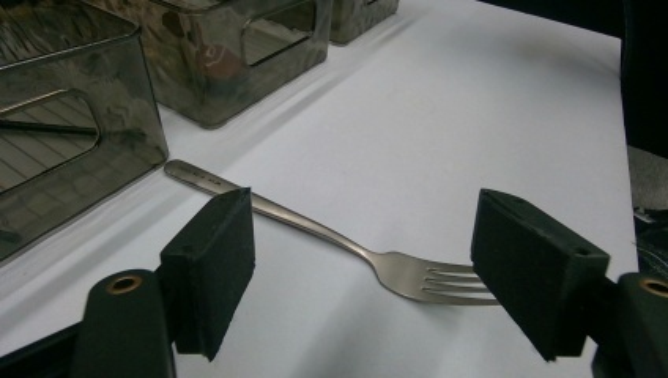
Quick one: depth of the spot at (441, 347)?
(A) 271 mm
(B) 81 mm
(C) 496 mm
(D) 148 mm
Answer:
D
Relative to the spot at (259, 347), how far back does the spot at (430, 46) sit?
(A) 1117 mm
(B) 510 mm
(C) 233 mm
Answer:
C
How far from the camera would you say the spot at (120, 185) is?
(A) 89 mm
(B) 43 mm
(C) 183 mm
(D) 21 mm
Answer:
C
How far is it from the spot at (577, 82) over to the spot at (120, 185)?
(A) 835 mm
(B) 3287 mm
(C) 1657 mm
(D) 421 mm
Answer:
D
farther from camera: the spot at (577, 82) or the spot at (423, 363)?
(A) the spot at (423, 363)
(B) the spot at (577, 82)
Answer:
B
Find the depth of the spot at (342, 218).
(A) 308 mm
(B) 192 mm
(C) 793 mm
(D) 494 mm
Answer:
B
